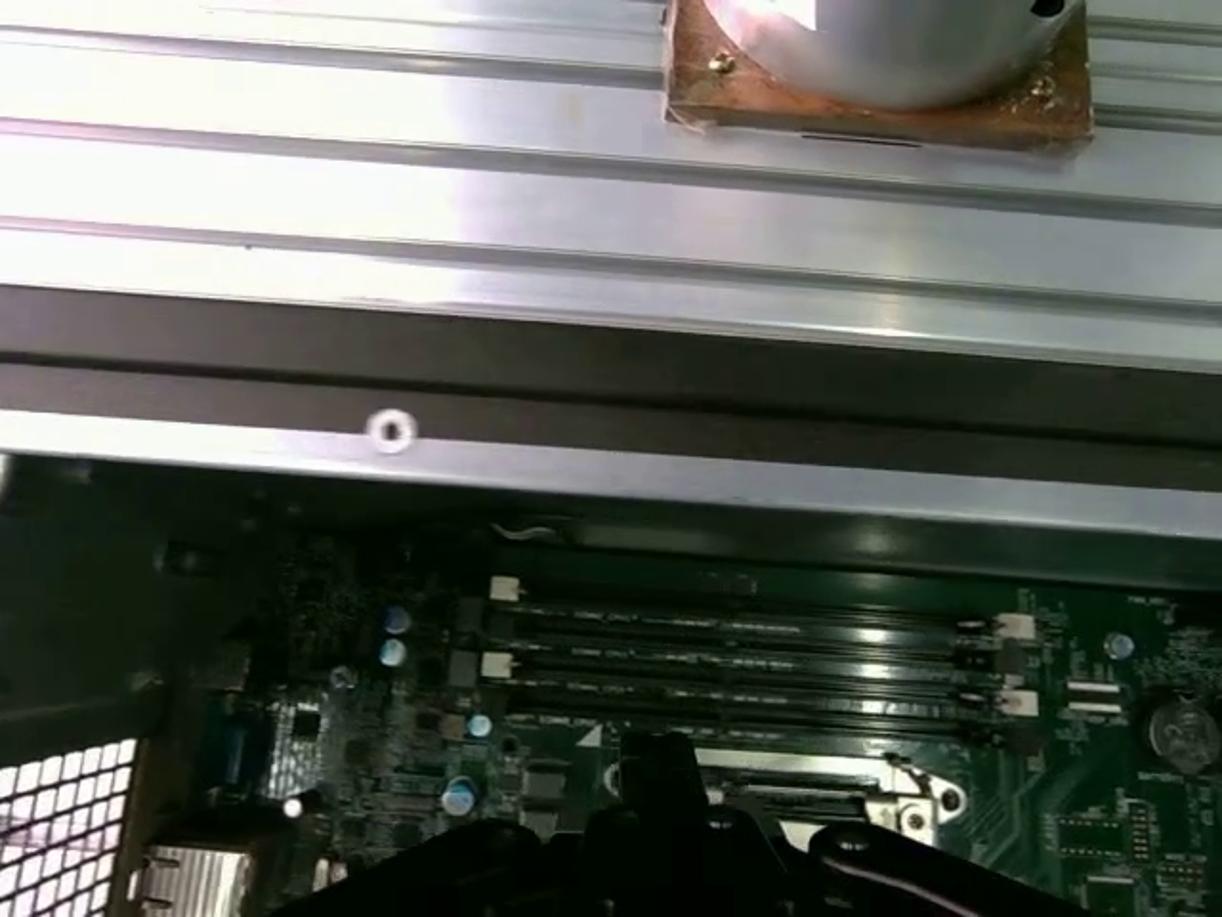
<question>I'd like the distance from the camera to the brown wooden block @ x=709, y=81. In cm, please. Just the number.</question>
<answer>27.6</answer>
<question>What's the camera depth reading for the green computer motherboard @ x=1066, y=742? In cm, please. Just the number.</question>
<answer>21.8</answer>
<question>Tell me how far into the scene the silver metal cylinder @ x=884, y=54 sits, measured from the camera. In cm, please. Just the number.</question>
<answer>25.7</answer>
